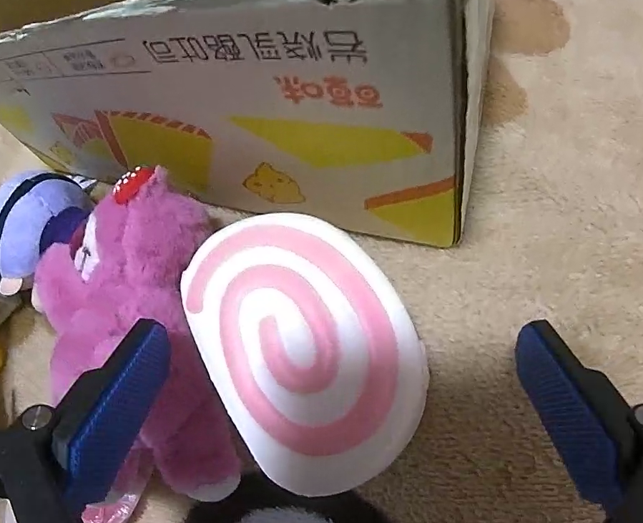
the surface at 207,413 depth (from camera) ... 0.125 metres
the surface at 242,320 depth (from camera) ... 0.113 metres
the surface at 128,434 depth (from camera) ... 0.088 metres
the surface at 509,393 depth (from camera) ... 0.134 metres
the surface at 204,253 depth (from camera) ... 0.124 metres
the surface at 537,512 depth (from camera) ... 0.116 metres
